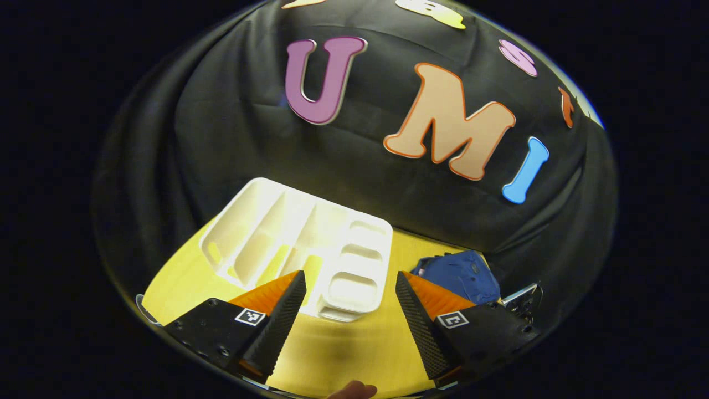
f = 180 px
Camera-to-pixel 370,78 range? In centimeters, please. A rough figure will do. Around 32 centimeters.
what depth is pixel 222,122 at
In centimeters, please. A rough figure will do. Around 40 centimeters.
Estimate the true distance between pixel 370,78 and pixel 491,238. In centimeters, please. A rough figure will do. Around 83 centimeters.
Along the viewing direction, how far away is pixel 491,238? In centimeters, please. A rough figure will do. Around 62 centimeters.
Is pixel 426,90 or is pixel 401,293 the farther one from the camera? Pixel 426,90.
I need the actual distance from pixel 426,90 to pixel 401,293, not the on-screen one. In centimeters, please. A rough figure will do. Around 44 centimeters.
